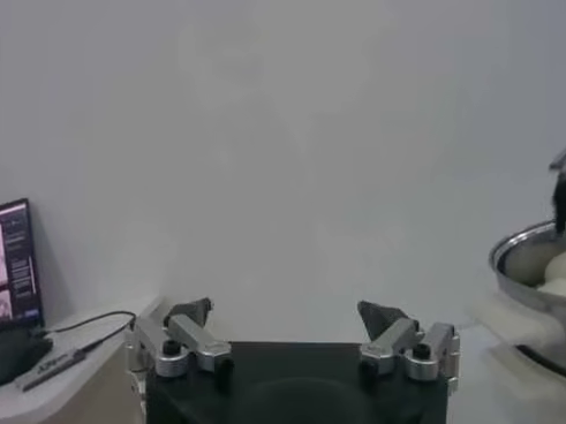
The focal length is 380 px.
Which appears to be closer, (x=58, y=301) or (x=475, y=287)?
(x=475, y=287)

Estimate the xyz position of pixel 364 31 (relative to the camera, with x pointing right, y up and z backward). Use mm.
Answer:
(140, 308, -652)

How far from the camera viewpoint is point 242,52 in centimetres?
67.5

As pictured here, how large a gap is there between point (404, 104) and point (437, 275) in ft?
1.021

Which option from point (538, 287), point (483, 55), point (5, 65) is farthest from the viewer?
point (5, 65)

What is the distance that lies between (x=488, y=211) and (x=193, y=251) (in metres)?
0.540

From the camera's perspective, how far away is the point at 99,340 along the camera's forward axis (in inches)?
21.57

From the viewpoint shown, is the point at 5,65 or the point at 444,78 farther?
the point at 5,65

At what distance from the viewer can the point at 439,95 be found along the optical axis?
2.138 feet

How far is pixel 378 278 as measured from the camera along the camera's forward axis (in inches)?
27.64

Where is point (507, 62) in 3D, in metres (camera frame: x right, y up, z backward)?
(0.370, 0.246, -0.632)

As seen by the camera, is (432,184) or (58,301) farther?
(58,301)

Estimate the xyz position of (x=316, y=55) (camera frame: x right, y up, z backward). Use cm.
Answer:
(5.8, 27.3, -66.4)

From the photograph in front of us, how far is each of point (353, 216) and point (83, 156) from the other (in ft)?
1.739

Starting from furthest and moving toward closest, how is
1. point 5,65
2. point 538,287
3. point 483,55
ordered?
point 5,65, point 483,55, point 538,287

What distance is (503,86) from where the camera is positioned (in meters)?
0.638

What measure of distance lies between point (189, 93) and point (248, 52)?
13.0 cm

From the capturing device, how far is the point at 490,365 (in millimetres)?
403

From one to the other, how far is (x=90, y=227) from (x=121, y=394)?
354 mm

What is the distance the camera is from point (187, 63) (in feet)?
2.254

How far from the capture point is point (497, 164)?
0.655 metres

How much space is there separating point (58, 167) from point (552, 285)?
0.826 m

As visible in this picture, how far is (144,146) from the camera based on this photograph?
0.712 m
